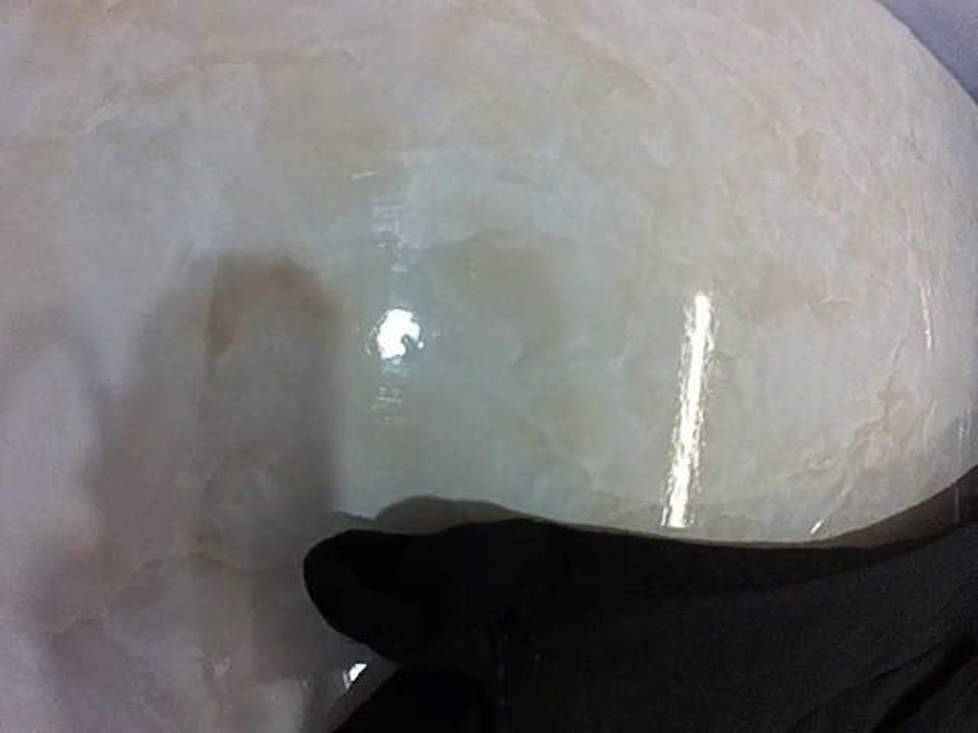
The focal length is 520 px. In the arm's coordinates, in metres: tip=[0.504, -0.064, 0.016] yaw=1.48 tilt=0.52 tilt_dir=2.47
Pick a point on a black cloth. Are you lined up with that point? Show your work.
Black cloth: pixel (813, 648)
Where the gripper would land: (465, 594)
Offset right in the picture ≈ 0.128 m
Offset up in the picture ≈ -0.052 m
Picture right, in the arm's axes = (cos(yaw), sin(yaw)) = (cos(1.48), sin(1.48)) = (0.091, 0.996)
Picture up, in the arm's axes = (-sin(yaw), cos(yaw)) = (-0.996, 0.091)
Move = offset right × picture right + offset up × picture up = 0.128 × (0.091, 0.996) + (-0.052) × (-0.996, 0.091) = (0.063, 0.123) m
New position = tip + move = (0.504, -0.064) + (0.063, 0.123) = (0.567, 0.059) m
Length of the move = √(0.063² + 0.123²) = 0.138 m
Lined up (within 0.02 m)? 0.138 ≥ 0.02, so no
